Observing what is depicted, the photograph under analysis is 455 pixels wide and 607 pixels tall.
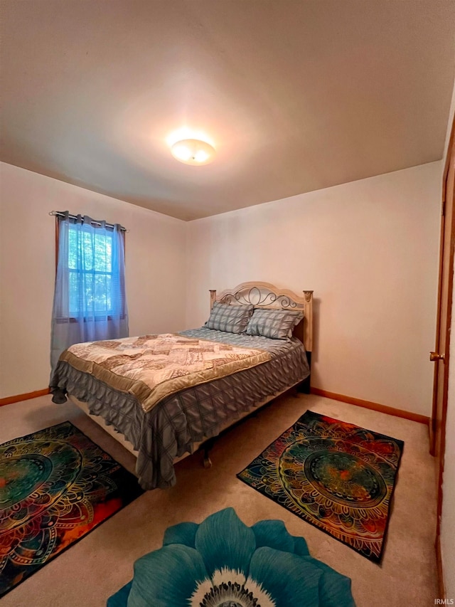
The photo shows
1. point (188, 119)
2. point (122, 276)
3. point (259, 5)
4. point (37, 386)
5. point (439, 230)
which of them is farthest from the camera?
point (122, 276)

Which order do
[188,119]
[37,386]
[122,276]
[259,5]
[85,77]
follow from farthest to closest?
1. [122,276]
2. [37,386]
3. [188,119]
4. [85,77]
5. [259,5]

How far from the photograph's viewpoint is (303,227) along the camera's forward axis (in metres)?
3.18

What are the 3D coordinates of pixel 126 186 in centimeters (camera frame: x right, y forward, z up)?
(-127, 306, 146)

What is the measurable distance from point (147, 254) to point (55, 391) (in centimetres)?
233

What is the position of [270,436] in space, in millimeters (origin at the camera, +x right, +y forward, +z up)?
(379, 2146, -1171)

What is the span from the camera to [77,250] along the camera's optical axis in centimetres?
305

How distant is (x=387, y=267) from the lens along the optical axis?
259cm

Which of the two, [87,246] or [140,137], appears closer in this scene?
[140,137]

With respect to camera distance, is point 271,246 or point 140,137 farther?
point 271,246

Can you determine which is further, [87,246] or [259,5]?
[87,246]

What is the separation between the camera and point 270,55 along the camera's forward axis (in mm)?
1343

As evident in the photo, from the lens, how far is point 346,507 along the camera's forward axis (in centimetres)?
142

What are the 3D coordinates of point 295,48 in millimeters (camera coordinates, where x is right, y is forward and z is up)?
(362, 1301, 1362)

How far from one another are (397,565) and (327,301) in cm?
229

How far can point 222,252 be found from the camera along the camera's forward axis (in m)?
4.05

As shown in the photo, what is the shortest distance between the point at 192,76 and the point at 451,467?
234cm

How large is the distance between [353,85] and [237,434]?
8.88ft

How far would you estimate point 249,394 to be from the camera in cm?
195

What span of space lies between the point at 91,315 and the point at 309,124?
10.3 feet

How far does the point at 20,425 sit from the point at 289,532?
2401 millimetres

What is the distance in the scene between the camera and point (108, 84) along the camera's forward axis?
1.55 m

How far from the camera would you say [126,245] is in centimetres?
365
